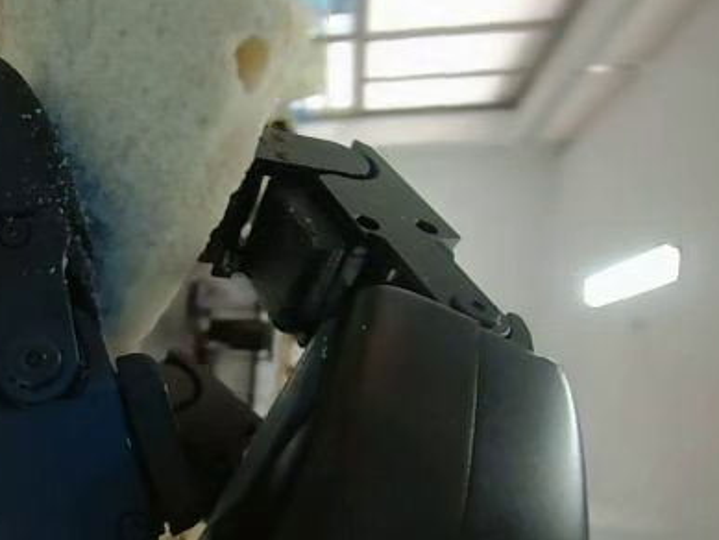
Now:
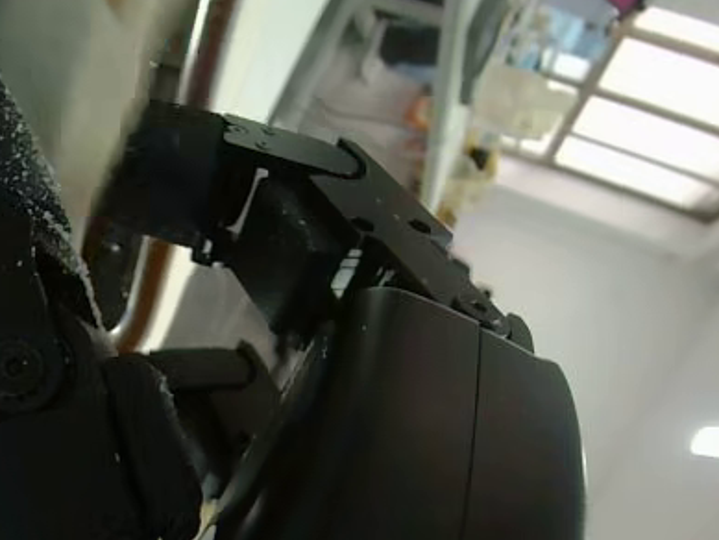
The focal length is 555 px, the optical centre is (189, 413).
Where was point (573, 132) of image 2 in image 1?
[368, 77]
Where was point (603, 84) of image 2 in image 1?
[373, 28]
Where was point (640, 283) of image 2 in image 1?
[481, 181]
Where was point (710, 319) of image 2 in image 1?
[552, 186]
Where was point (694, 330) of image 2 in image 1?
[543, 201]
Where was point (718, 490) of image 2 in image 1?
[624, 326]
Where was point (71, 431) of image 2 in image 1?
moved
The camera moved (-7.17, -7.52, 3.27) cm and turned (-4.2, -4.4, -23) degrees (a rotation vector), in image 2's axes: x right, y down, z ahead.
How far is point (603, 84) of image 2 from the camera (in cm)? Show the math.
In image 1: (373, 28)
Lens distortion: too large to triangulate
Estimated depth ≈ 337.2 cm
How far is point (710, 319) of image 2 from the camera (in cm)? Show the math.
In image 1: (552, 186)
Lens distortion: too large to triangulate
Estimated depth ≈ 380.4 cm
